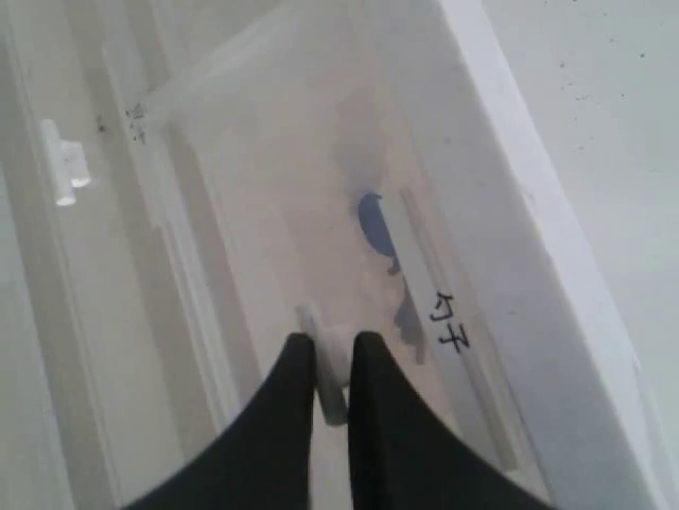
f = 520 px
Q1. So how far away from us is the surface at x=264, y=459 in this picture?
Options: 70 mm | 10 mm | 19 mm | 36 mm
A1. 70 mm

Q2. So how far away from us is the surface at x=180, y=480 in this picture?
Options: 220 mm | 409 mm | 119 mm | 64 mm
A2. 64 mm

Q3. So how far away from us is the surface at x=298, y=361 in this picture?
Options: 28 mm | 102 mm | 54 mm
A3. 102 mm

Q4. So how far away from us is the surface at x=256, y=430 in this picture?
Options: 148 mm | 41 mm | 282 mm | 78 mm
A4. 78 mm

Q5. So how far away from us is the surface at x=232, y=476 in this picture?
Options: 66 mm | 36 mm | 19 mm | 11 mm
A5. 66 mm

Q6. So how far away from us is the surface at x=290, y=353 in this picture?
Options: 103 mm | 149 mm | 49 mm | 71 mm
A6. 103 mm

